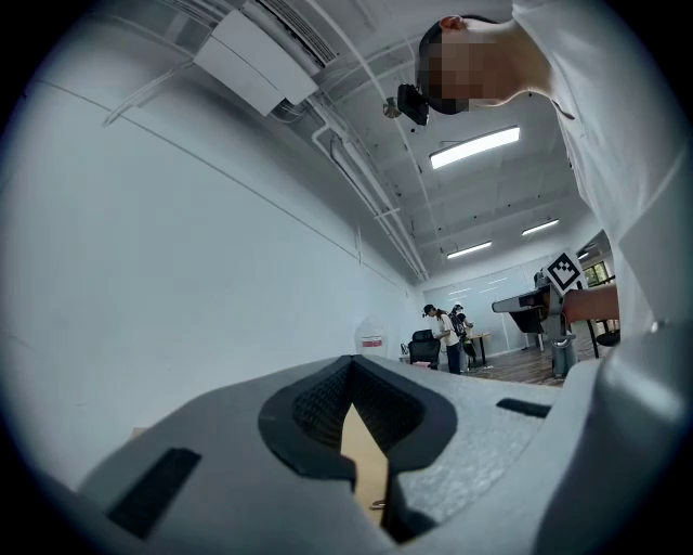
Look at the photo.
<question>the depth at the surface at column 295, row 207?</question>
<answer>The range from the camera to the surface at column 295, row 207 is 54.1 in.</answer>
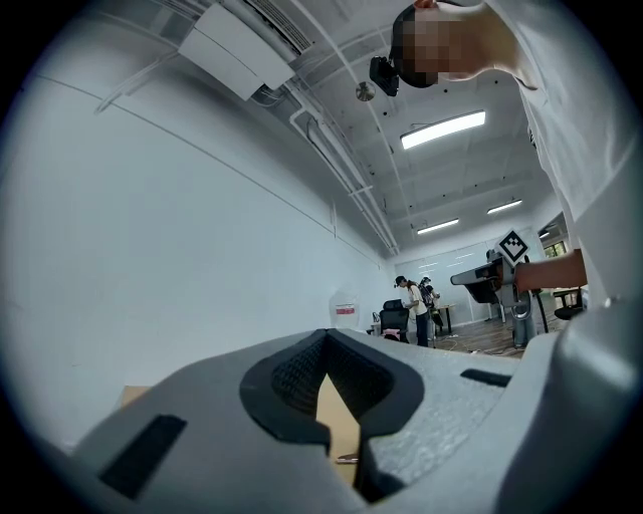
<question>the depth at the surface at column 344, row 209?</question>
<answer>The range from the camera to the surface at column 344, row 209 is 113.9 in.</answer>
